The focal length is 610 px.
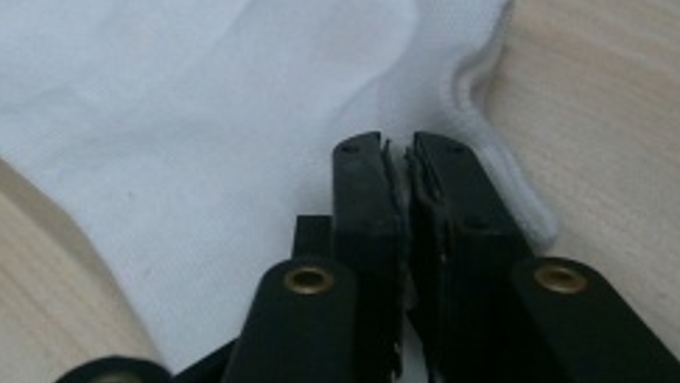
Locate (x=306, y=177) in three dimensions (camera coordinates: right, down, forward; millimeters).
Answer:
(-6, -2, 101)

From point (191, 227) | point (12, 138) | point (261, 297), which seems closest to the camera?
point (261, 297)

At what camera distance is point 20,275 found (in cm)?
12.7

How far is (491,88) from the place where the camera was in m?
0.113

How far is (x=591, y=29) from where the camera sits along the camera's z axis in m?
0.127

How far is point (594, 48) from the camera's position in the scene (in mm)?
125

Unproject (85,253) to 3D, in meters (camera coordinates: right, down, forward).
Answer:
(-0.048, 0.012, 0.117)

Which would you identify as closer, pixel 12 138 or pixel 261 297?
pixel 261 297

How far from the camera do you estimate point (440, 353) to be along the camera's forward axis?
0.077 meters

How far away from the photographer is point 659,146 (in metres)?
0.115

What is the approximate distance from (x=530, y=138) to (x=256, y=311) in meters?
0.075

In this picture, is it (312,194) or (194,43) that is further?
(194,43)

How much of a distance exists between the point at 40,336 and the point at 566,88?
0.116m

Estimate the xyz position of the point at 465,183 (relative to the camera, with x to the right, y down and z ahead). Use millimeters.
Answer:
(17, -1, 84)

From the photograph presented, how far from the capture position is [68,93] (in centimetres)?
12.7

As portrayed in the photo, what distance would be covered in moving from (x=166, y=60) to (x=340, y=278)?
2.96 inches

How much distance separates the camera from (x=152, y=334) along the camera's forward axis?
93 millimetres

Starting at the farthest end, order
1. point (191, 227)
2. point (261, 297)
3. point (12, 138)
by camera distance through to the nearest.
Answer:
1. point (12, 138)
2. point (191, 227)
3. point (261, 297)

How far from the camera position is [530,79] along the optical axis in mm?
123

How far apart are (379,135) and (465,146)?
14 mm

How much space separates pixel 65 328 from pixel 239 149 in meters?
0.051

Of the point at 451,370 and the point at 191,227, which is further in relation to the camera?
the point at 191,227

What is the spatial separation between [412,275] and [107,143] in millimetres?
64
